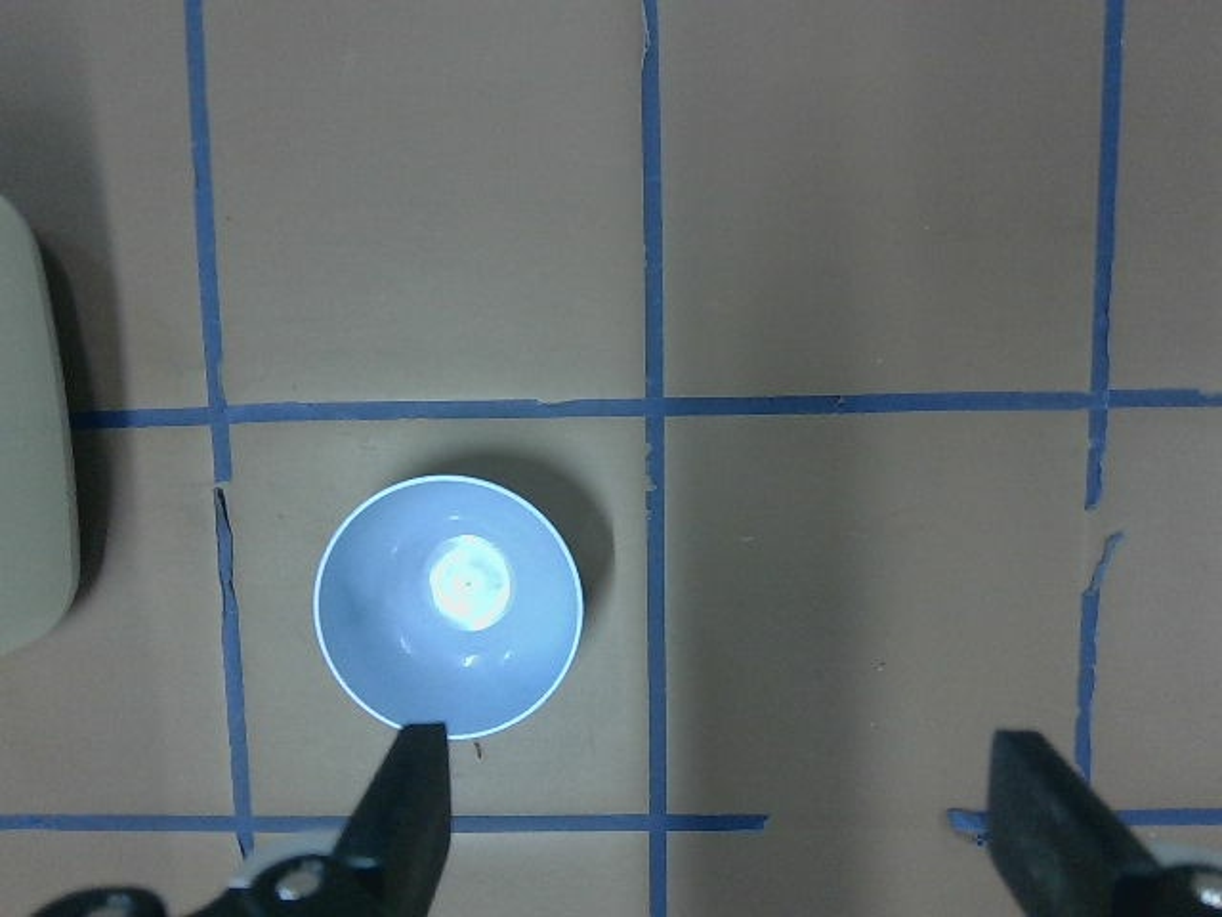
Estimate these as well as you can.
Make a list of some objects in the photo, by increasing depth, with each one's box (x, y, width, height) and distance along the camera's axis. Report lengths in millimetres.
1. white plastic container: [0, 199, 78, 454], 456 mm
2. blue bowl: [313, 476, 269, 263], 494 mm

